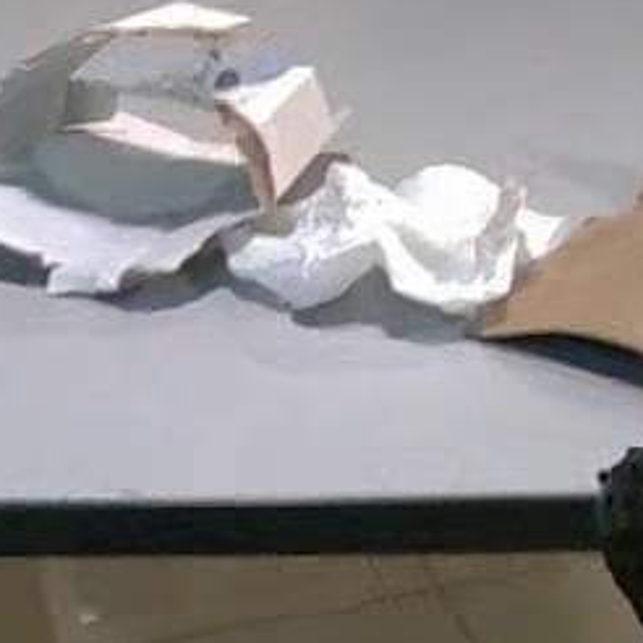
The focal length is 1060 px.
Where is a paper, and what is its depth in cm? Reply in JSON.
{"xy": [450, 236], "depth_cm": 26.8}
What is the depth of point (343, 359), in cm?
25.8
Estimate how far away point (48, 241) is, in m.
0.303
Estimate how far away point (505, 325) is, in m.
0.260
